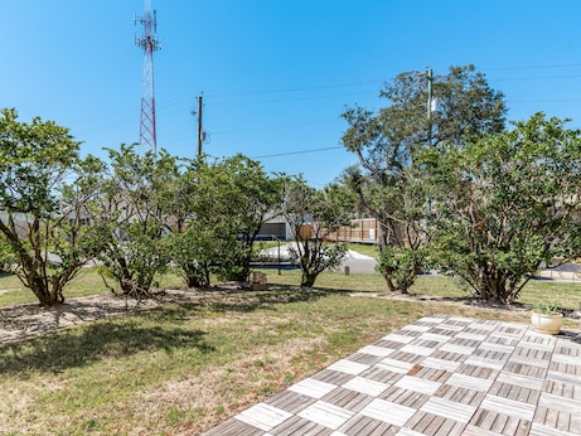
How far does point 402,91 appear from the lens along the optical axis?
1996 centimetres

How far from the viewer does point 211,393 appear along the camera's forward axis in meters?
3.35

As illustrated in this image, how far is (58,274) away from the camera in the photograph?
6.73 m

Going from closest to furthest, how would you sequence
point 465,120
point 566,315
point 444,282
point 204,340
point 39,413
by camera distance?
point 39,413
point 204,340
point 566,315
point 444,282
point 465,120

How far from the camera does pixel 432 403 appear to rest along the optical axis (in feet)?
11.1

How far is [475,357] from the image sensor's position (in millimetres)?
4844

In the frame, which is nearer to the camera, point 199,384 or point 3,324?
point 199,384

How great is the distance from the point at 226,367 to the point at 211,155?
288 inches

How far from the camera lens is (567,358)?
16.2 ft

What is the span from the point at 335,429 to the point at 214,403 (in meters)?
1.20

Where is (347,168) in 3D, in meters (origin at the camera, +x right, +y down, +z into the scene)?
(3.40, -3.08, 21.54)

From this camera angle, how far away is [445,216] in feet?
29.3

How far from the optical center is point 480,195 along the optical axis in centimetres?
845

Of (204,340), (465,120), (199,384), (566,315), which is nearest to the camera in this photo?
(199,384)

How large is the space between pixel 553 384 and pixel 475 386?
0.91 meters

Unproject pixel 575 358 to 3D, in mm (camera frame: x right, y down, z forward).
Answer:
(3894, 1974, 4966)

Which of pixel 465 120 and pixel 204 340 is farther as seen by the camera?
pixel 465 120

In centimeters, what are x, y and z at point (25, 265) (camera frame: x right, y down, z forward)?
(-581, 103, 644)

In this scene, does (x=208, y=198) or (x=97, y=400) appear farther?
(x=208, y=198)

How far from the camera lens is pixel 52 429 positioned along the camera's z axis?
8.23 ft

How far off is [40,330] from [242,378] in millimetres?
4251

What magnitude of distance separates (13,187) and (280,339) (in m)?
5.49

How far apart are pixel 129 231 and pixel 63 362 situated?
367 cm
